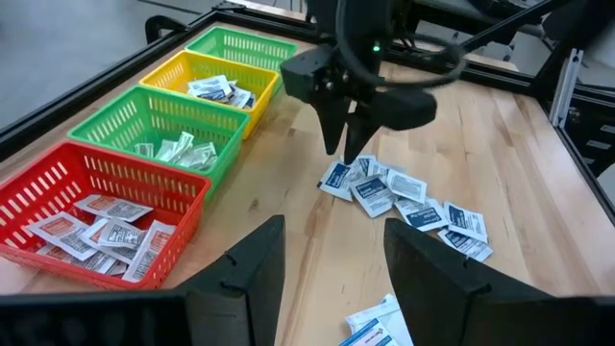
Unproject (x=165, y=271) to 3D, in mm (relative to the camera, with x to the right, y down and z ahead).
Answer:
(-120, 79, 258)

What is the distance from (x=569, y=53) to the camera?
23.05 inches

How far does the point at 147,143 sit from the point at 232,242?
0.603 ft

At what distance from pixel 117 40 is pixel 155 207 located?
2669 millimetres

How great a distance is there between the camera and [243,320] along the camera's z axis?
5.9 cm

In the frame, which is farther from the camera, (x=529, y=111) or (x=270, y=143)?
(x=529, y=111)

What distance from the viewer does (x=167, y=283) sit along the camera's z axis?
0.27 metres

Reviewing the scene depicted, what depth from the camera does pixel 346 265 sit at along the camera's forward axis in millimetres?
306

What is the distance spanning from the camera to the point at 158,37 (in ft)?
1.95

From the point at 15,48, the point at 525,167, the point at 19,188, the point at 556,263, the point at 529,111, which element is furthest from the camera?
the point at 15,48

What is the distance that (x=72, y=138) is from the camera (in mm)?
296

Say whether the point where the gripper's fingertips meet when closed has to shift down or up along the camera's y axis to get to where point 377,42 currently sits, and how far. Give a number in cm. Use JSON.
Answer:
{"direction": "up", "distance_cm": 14.9}

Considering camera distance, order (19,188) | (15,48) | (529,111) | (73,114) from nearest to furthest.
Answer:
1. (19,188)
2. (73,114)
3. (529,111)
4. (15,48)

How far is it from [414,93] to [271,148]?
199 millimetres

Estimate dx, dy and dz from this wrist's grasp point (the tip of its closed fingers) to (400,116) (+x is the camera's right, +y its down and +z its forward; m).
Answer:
(0.070, -0.072, 0.167)

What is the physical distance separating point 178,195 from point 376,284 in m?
0.21

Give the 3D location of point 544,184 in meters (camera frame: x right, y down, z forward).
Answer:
(0.337, 0.011, 0.443)

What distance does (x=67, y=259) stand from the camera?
0.851ft

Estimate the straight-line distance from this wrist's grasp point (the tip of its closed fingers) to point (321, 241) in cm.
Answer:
21.8

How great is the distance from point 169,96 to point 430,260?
0.38m

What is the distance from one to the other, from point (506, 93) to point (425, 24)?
0.40m

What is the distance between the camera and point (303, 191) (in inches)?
14.54

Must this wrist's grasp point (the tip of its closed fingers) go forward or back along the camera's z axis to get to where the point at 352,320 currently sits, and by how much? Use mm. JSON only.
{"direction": "forward", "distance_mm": 150}

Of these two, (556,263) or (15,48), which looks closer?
(556,263)

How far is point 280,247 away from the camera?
88 mm

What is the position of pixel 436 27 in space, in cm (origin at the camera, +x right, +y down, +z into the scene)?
(37.0, -43.5, 90.3)
